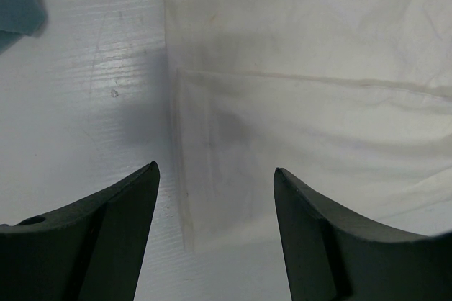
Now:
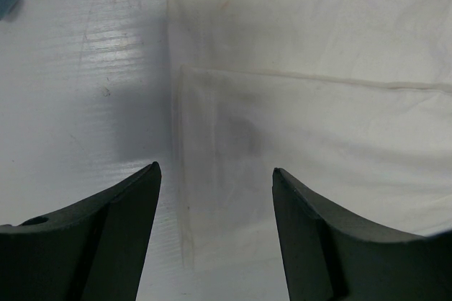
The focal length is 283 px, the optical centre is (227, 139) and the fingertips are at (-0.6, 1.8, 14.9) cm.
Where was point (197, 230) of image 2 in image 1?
[196, 215]
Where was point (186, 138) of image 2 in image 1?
[184, 132]
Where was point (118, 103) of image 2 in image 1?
[124, 103]
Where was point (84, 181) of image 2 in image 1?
[97, 172]
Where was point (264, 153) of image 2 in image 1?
[252, 142]
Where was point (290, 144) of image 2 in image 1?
[275, 134]
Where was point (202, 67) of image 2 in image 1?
[195, 69]
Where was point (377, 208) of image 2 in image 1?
[359, 193]
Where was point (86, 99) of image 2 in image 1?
[97, 99]
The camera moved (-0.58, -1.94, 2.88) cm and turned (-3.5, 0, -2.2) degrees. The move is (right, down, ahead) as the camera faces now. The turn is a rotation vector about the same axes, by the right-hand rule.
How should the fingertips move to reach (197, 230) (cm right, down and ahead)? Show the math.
In image 1: (196, 215)
Lens distortion: small
With the camera's turn undone = (196, 215) rotated by (3.5, 0, 2.2) degrees = (194, 196)
Parallax in y = 196 − 230 = -34 px
Pixels from centre = 196 − 139 = 57 px
Depth = (focal length × move down − pixels from centre × move ahead) / parallax = (283 × (-1.94) − 57 × 2.88) / (-34) = (-549.02 − 164.16) / (-34) = -713.18 / (-34) = 21.0 cm
Right of the camera = (x − centre x) × depth / focal length = (197 − 227) × 21.0 / 283 = -2.2 cm
Down from the camera = (y − centre y) × depth / focal length = (230 − 139) × 21.0 / 283 = 6.8 cm
Offset = (right, down, depth) − fingertips = (-2.2, 6.8, 21.0) − (-0.6, 1.8, 14.9) = (-1.6, 5.0, 6.1) cm
Between the fingers? no
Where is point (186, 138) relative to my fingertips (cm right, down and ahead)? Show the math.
In image 1: (184, 132)
Lens distortion: small
With the camera's turn undone = (184, 132) rotated by (3.5, 0, 2.2) degrees = (184, 113)
Parallax in y = 113 − 138 = -25 px
Pixels from centre = 113 − 139 = -26 px
Depth = (focal length × move down − pixels from centre × move ahead) / parallax = (283 × (-1.94) − (-26) × 2.88) / (-25) = (-549.02 − (-74.88)) / (-25) = -474.14 / (-25) = 19.0 cm
Right of the camera = (x − centre x) × depth / focal length = (186 − 227) × 19.0 / 283 = -2.8 cm
Down from the camera = (y − centre y) × depth / focal length = (138 − 139) × 19.0 / 283 = -0.1 cm
Offset = (right, down, depth) − fingertips = (-2.8, -0.1, 19.0) − (-0.6, 1.8, 14.9) = (-2.2, -1.9, 4.1) cm
Between the fingers? no
